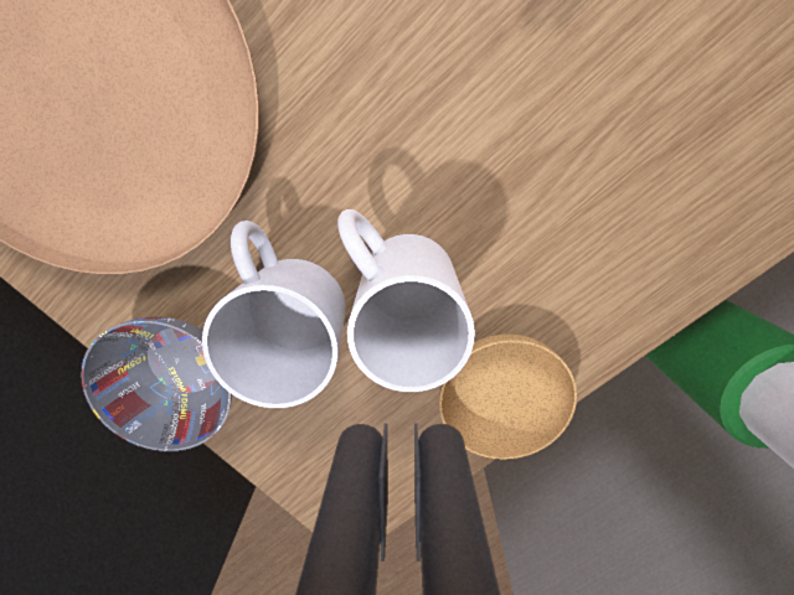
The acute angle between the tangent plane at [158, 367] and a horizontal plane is 1°.
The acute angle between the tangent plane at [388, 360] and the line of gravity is 0°.
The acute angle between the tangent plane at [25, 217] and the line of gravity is 64°.
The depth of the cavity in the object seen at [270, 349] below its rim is 7cm.
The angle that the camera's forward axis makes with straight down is 19°.
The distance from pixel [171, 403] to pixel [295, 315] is 12cm.
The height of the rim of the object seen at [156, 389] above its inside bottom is 4cm.
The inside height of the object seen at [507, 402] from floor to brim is 3cm.
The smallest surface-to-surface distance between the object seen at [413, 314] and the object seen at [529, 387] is 3cm.
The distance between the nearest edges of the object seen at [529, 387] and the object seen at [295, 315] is 8cm.
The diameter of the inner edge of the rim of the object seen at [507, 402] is 10cm.
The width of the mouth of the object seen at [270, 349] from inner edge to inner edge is 8cm.
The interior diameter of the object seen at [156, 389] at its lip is 10cm.
